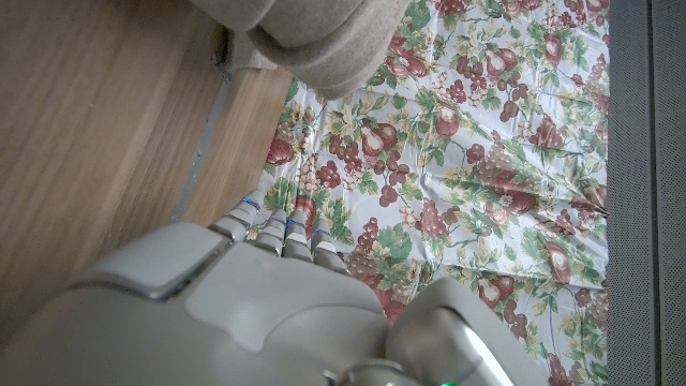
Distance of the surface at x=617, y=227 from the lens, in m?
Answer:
0.602
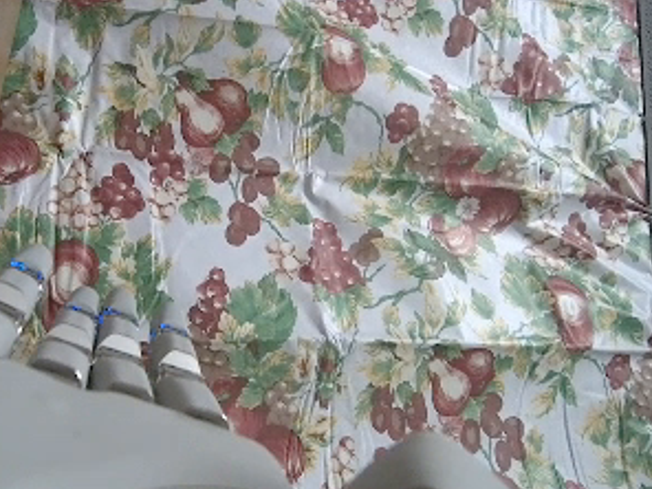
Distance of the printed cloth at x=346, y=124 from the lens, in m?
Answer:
0.636
